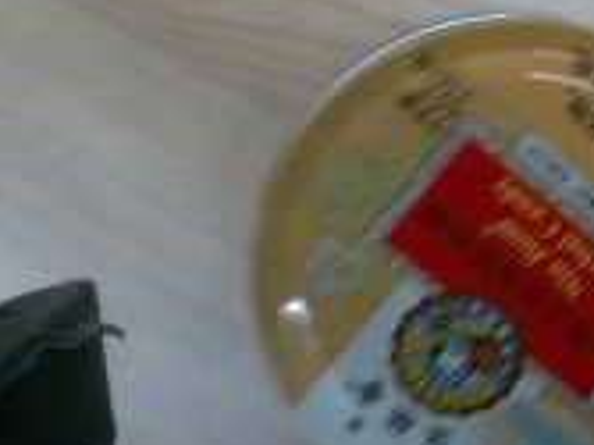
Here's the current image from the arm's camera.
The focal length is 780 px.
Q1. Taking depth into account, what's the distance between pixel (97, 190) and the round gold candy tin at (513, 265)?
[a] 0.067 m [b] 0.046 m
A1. [a]

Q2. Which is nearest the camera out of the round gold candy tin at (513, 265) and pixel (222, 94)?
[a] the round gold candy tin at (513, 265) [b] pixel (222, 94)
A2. [a]

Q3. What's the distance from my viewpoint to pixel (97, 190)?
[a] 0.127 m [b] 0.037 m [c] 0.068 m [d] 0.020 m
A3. [a]

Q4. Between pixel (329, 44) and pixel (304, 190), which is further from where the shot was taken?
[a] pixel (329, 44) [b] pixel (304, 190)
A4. [a]

